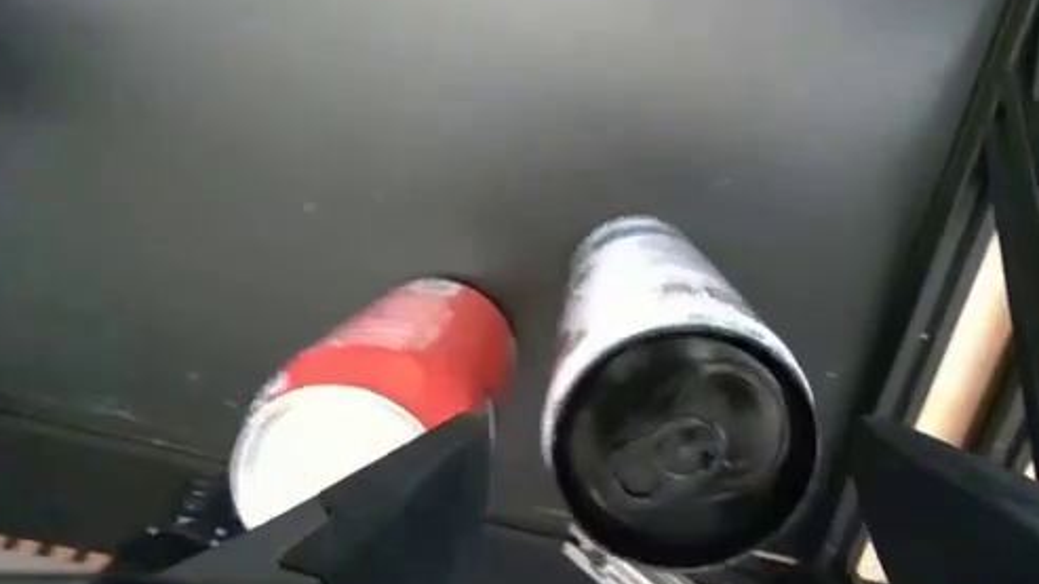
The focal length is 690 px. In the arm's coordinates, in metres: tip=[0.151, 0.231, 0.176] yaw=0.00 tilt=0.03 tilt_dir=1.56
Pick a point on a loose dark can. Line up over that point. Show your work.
Loose dark can: pixel (683, 418)
Going straight down, the gripper lands at: (662, 365)
Error right in the image ≈ 0.005 m
Error up in the image ≈ -0.010 m
Image right, in the arm's axes = (cos(yaw), sin(yaw)) = (cos(0.00), sin(0.00)) = (1.000, 0.000)
Image up, in the arm's axes = (-sin(yaw), cos(yaw)) = (0.000, 1.000)
Move = error right × image right + error up × image up = 0.005 × (1.000, 0.000) + (-0.010) × (0.000, 1.000) = (0.005, -0.010) m
New position = tip + move = (0.151, 0.231) + (0.005, -0.010) = (0.156, 0.221) m
Length of the move = √(0.005² + (-0.010)²) = 0.011 m
Lined up to begin with (within 0.02 m)? 0.011 < 0.02, so yes
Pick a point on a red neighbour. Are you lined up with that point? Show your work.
Red neighbour: pixel (365, 407)
Going straight down, the gripper lands at: (662, 365)
Error right in the image ≈ -0.070 m
Error up in the image ≈ -0.023 m
Image right, in the arm's axes = (cos(yaw), sin(yaw)) = (cos(0.00), sin(0.00)) = (1.000, 0.000)
Image up, in the arm's axes = (-sin(yaw), cos(yaw)) = (0.000, 1.000)
Move = error right × image right + error up × image up = -0.070 × (1.000, 0.000) + (-0.023) × (0.000, 1.000) = (-0.070, -0.023) m
New position = tip + move = (0.151, 0.231) + (-0.070, -0.023) = (0.081, 0.208) m
Length of the move = √((-0.070)² + (-0.023)²) = 0.074 m
Lined up (within 0.02 m)? 0.074 ≥ 0.02, so no
